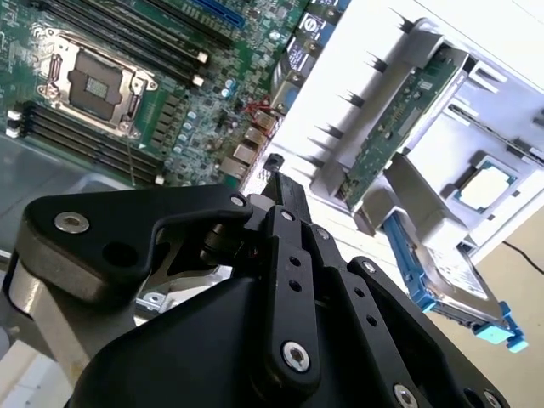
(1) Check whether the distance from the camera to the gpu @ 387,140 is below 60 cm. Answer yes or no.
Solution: yes
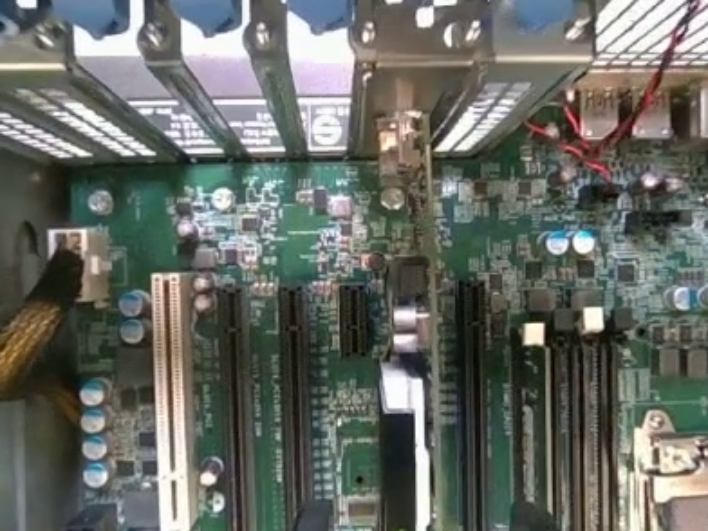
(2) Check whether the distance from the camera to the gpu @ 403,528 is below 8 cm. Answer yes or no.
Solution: no
